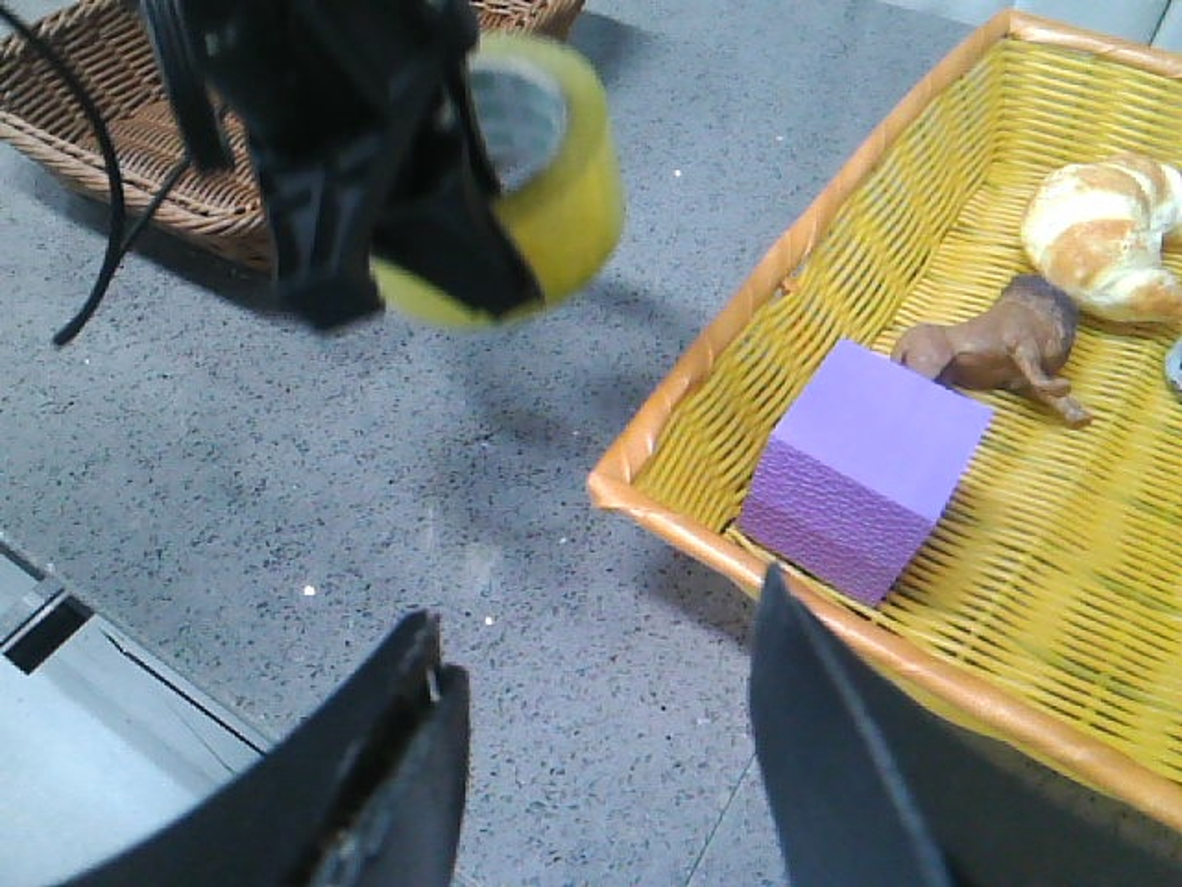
The purple block @ (863, 462) is roughly 5.8 cm across.
Given the purple block @ (863, 462) and the bread roll @ (1097, 222), the farther one from the lens is the bread roll.
The distance between the lens and the yellow basket @ (1031, 623) is 33.8 cm.
